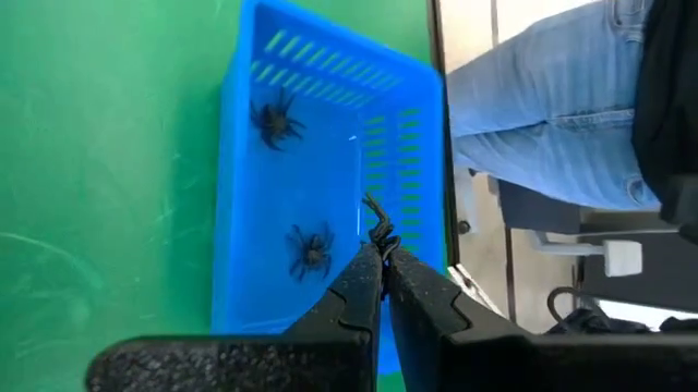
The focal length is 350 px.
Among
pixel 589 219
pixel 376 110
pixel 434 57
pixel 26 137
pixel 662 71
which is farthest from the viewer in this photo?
pixel 589 219

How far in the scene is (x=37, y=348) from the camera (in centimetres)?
12.7

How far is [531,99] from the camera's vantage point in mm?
657

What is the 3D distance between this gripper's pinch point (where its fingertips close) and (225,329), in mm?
59

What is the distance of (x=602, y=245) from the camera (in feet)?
3.592

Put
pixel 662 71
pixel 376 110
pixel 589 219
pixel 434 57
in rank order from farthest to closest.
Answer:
pixel 589 219 → pixel 662 71 → pixel 434 57 → pixel 376 110

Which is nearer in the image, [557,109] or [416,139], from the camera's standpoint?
[416,139]

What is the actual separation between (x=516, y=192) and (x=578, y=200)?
37.9 cm

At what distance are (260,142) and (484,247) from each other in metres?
1.789

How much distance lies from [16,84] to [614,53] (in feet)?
2.354

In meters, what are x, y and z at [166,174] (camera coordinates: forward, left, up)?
(0.156, 0.082, 0.011)

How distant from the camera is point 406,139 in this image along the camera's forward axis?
192 millimetres

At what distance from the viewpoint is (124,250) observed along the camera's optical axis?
0.475 ft

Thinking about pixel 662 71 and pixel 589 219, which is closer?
pixel 662 71

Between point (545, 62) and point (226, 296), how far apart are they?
699mm

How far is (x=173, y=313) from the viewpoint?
15.6cm

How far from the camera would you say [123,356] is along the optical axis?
0.115 feet

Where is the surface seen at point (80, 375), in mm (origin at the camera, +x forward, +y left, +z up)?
(134, 104, -68)

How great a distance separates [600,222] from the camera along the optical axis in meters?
1.153

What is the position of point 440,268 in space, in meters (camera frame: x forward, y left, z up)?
(0.172, -0.043, -0.034)

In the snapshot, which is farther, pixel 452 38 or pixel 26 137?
pixel 452 38

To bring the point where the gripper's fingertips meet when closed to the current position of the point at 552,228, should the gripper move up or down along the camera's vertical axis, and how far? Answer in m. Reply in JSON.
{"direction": "down", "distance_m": 0.073}

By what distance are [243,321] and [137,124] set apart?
4.03 inches

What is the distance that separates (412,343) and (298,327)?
2.9 cm

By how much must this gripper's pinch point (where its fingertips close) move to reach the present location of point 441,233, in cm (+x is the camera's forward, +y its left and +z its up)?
(6.5, -3.4, 0.2)

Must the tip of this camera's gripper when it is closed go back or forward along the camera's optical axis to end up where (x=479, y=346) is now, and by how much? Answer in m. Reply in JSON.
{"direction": "back", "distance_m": 0.063}

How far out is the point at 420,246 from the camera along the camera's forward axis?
180 millimetres
